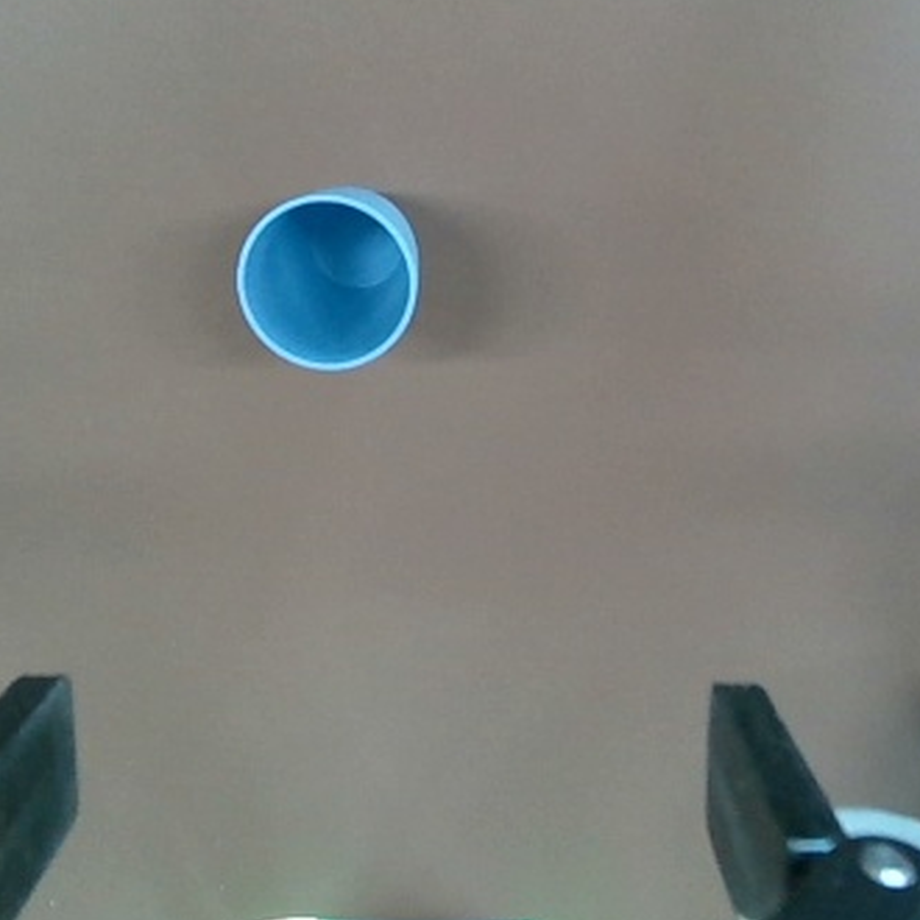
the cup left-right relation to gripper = left
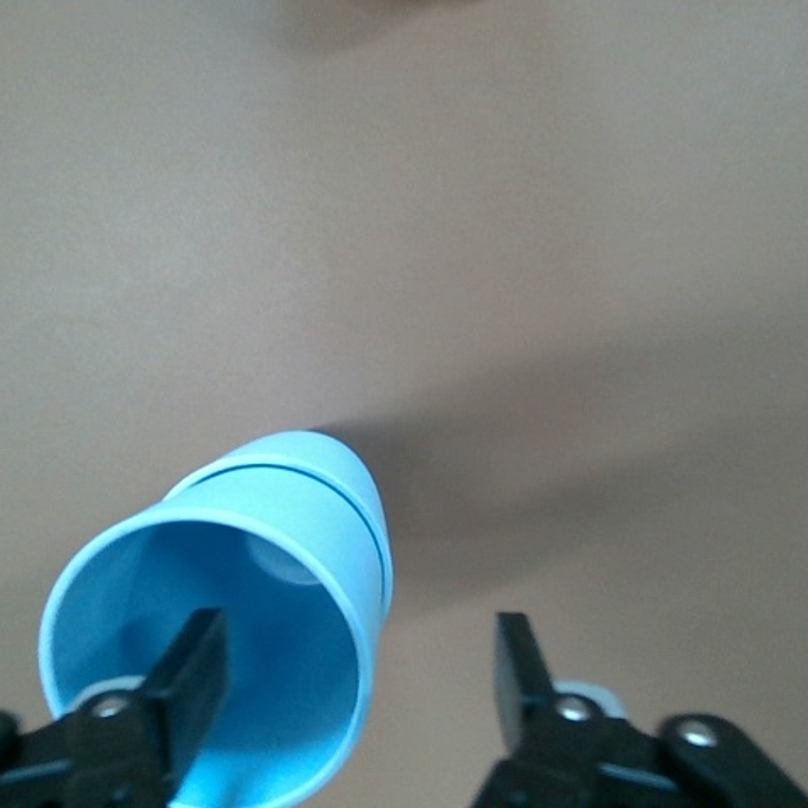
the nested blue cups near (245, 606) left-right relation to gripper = left
